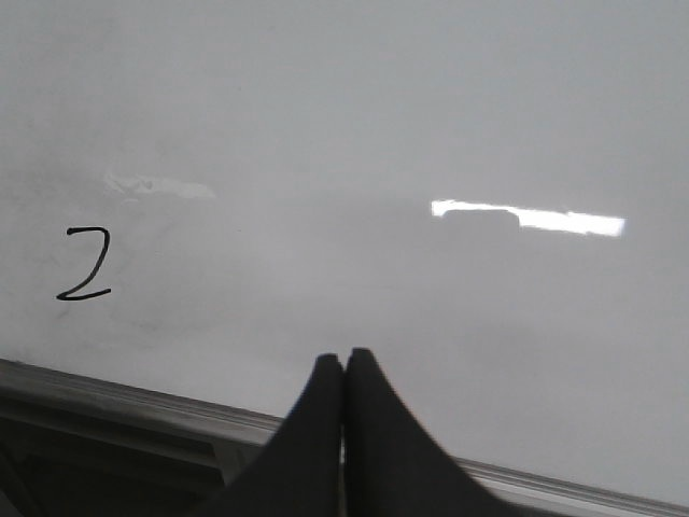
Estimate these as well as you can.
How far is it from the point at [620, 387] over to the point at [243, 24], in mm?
284 mm
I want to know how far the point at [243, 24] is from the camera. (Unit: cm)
30.5 cm
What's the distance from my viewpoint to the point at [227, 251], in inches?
12.7 in
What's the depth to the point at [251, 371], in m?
0.328 m
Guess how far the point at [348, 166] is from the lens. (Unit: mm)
297 mm
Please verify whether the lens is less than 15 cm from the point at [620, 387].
No
